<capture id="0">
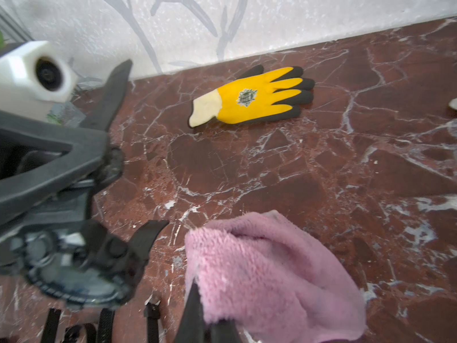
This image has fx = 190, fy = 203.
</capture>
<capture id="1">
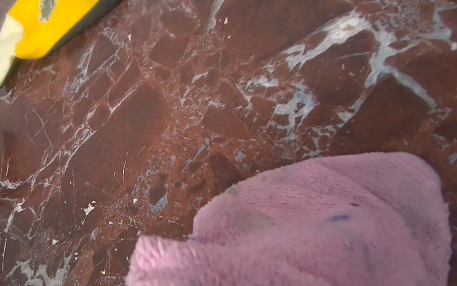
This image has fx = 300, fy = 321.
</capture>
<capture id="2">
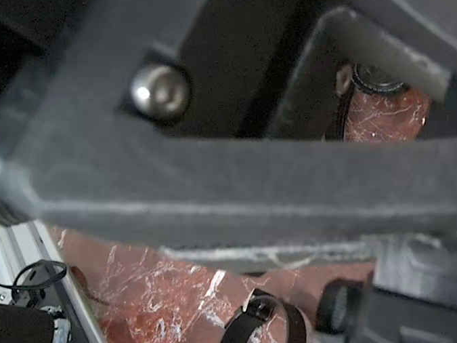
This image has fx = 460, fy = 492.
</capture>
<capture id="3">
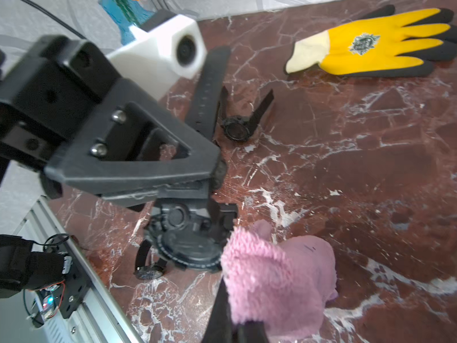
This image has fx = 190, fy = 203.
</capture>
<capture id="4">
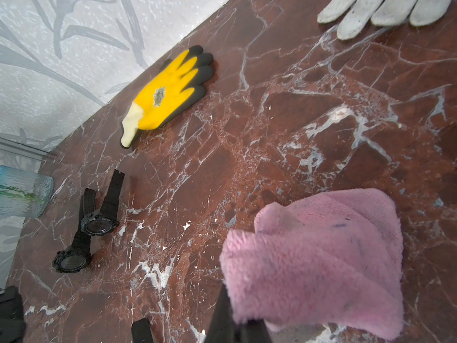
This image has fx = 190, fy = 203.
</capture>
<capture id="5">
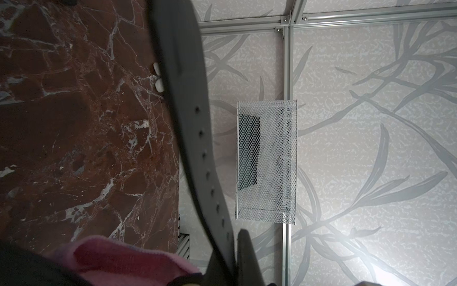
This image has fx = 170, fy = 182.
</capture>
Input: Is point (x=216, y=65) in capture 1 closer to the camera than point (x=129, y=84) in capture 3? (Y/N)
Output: N.
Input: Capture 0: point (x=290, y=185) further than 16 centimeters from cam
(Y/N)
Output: Y.
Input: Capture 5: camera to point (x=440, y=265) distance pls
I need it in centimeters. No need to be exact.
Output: Roughly 54 centimeters.
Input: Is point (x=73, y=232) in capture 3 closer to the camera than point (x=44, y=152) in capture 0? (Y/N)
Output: N.
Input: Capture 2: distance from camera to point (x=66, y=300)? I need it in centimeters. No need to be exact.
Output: Roughly 52 centimeters.
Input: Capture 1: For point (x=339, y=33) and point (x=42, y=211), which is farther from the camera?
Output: Point (x=42, y=211).
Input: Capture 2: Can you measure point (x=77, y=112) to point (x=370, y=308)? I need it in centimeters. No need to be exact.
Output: Roughly 5 centimeters.
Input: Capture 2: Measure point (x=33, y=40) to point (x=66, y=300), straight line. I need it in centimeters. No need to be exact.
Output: Roughly 48 centimeters.
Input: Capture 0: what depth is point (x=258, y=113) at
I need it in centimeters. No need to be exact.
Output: Roughly 37 centimeters.
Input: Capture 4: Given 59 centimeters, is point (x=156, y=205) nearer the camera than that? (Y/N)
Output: Y.
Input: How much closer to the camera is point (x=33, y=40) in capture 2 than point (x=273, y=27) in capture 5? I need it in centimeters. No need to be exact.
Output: 52 centimeters.
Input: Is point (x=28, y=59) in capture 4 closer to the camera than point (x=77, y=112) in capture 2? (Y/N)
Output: N.
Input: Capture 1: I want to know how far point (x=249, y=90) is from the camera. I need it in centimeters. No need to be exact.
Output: Roughly 23 centimeters.
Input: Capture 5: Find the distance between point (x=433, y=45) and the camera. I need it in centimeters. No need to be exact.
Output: Roughly 53 centimeters.
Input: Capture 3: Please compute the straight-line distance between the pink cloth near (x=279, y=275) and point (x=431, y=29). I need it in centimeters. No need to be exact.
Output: Roughly 41 centimeters.
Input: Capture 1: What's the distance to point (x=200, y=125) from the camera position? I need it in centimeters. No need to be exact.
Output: Roughly 24 centimeters.
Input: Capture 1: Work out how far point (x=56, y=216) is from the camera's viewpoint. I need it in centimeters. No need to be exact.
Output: Roughly 26 centimeters.
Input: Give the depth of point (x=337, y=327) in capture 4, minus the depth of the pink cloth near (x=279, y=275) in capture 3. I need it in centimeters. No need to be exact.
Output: 8 centimeters.
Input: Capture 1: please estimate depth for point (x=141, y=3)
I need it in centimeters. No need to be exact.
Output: Roughly 30 centimeters.
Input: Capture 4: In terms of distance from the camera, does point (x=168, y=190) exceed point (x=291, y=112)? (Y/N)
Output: Y.
